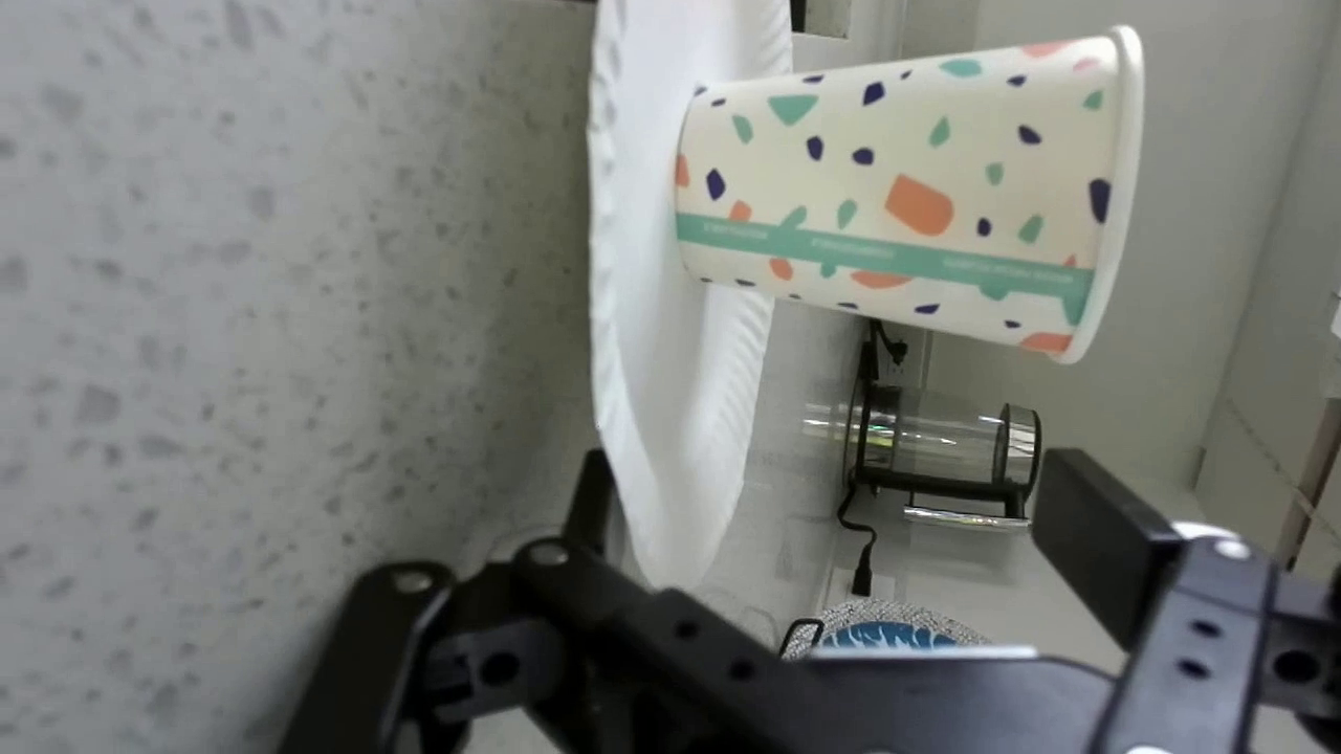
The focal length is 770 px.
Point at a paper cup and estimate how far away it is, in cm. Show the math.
Position in the image: (905, 190)
Edges: (686, 113), (1131, 202)
Size in pixels = √((1131 - 686)² + (202 - 113)²) = 454 px
Real size ≈ 11.0 cm
Distance = focal length × real size / size in pixels = 770 × 11.0 / 454 = 18.7 cm
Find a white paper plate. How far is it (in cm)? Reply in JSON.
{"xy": [677, 328], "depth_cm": 22.6}
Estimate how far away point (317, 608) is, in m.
0.101
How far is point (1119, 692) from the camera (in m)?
0.077
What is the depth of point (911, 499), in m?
1.047
